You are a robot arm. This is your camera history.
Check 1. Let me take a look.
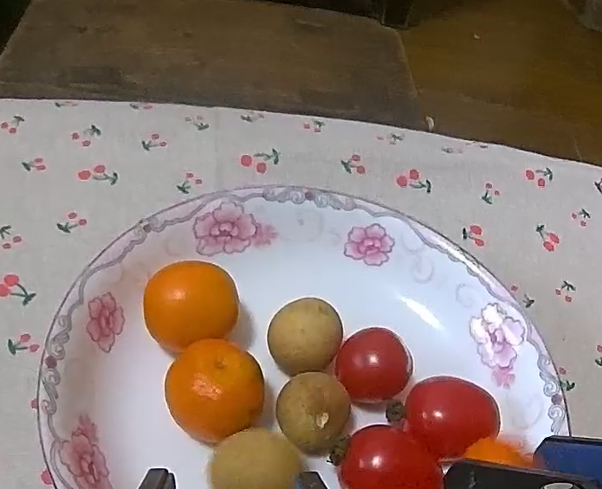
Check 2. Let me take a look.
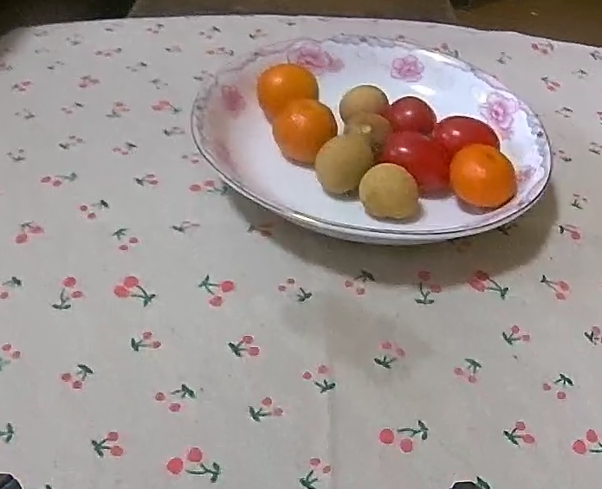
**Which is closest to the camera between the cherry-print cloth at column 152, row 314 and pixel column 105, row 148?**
The cherry-print cloth at column 152, row 314 is closest.

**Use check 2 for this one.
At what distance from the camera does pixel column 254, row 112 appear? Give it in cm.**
The camera is 36.0cm from pixel column 254, row 112.

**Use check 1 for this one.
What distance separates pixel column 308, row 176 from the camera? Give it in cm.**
I'd say 32.4cm.

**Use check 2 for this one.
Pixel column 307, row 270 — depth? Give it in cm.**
That's 29.3cm.

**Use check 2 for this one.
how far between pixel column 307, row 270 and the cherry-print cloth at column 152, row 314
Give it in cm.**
Somewhere around 7.2cm.

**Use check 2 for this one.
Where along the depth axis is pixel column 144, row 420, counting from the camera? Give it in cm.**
That's 23.5cm.

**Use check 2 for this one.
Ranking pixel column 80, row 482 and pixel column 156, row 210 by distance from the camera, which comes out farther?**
pixel column 156, row 210

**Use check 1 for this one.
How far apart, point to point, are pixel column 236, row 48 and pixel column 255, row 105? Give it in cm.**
They're about 6.6cm apart.

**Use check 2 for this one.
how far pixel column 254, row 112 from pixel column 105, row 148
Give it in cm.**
roughly 8.6cm

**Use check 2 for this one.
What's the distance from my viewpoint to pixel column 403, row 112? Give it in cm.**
Pixel column 403, row 112 sits about 34.4cm away.

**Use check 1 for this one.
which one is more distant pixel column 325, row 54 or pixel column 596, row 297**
I think pixel column 325, row 54.

